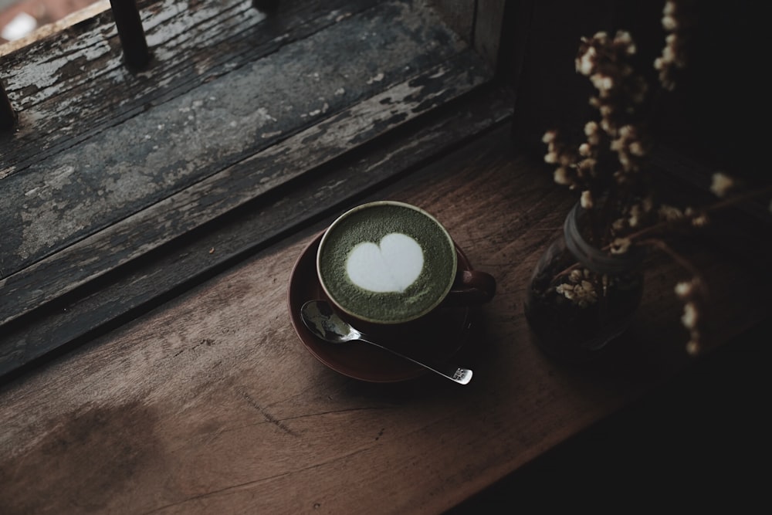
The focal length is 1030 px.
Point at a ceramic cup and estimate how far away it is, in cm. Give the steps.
Location: (394, 267)
Endpoints: (318, 250), (494, 289)
Apparent size = √((494 − 318)² + (289 − 250)²) = 180 px
Actual size ≈ 12.7 cm
Distance = focal length × actual size ÷ apparent size = 1030 × 12.7 ÷ 180 = 72.7 cm
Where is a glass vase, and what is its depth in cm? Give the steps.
Location: (582, 293)
Endpoints: (568, 360), (597, 228)
Apparent size = √((597 − 568)² + (360 − 228)²) = 135 px
Actual size ≈ 9.4 cm
Distance = focal length × actual size ÷ apparent size = 1030 × 9.4 ÷ 135 = 71.7 cm
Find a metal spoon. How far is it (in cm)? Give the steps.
Location: (347, 333)
Endpoints: (300, 311), (468, 381)
Apparent size = √((468 − 300)² + (381 − 311)²) = 182 px
Actual size ≈ 13.1 cm
Distance = focal length × actual size ÷ apparent size = 1030 × 13.1 ÷ 182 = 74.1 cm
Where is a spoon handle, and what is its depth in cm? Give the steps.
Location: (434, 367)
Endpoints: (360, 340), (471, 379)
Apparent size = √((471 − 360)² + (379 − 340)²) = 118 px
Actual size ≈ 8.4 cm
Distance = focal length × actual size ÷ apparent size = 1030 × 8.4 ÷ 118 = 73.3 cm
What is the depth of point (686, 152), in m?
0.760
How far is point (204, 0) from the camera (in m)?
0.896
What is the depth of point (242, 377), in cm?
74.7
